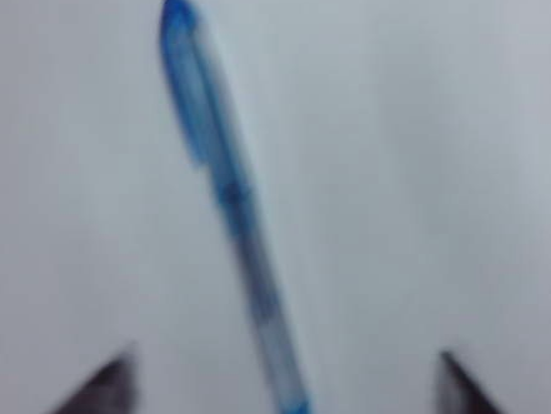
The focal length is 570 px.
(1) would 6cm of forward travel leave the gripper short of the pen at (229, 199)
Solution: yep
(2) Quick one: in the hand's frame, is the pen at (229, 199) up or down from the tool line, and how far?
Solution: down by 3.1cm
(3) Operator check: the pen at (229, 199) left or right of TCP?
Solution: left
